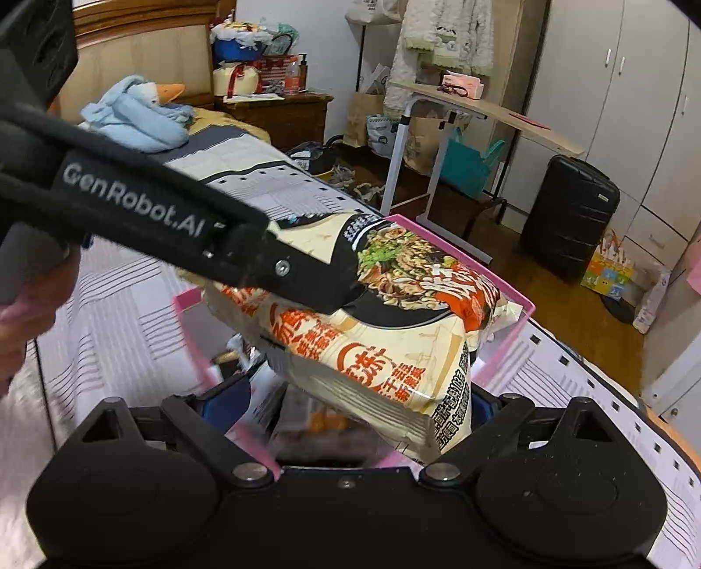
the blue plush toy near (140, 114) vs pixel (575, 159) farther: Pixel (575, 159)
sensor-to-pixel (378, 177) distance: 168.3 centimetres
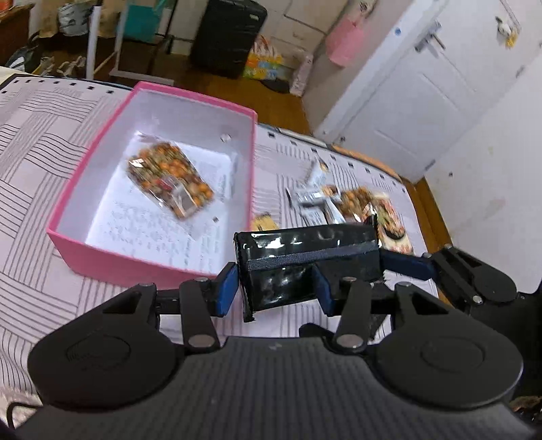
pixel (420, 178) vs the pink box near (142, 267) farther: Pixel (420, 178)
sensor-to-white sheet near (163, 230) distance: 33.1 centimetres
